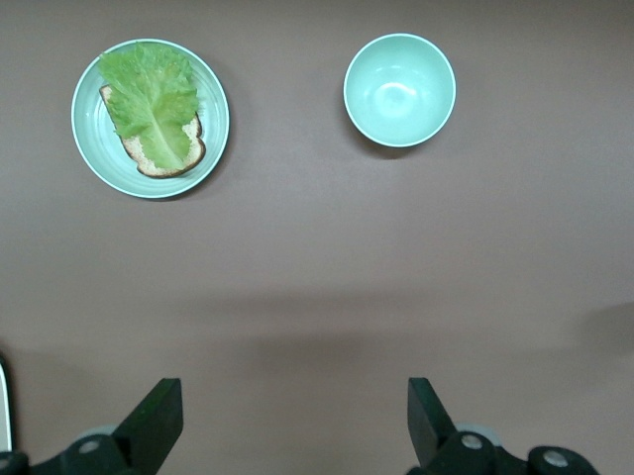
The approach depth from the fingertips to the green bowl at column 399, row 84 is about 35.9 centimeters.
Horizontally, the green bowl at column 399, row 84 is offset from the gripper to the right.
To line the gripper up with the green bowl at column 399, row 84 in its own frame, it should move 11.4 centimeters right and 23.8 centimeters up.
